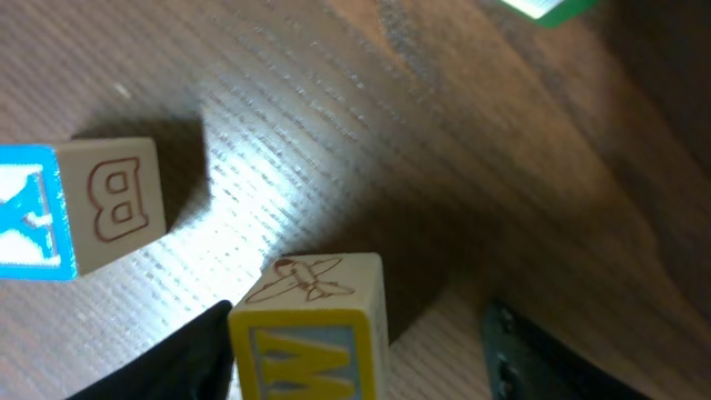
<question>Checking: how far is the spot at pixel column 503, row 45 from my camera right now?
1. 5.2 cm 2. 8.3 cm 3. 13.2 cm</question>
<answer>2</answer>
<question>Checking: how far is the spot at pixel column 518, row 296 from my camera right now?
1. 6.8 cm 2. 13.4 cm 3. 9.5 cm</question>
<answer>3</answer>
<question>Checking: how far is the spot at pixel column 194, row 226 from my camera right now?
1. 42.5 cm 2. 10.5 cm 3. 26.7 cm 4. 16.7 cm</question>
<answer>2</answer>
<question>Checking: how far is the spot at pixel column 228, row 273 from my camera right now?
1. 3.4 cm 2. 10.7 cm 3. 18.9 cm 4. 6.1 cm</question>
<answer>2</answer>
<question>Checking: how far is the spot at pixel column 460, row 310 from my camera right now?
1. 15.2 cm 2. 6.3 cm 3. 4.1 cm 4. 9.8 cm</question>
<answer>4</answer>
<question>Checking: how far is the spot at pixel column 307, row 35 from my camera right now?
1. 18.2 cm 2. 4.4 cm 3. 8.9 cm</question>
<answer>3</answer>
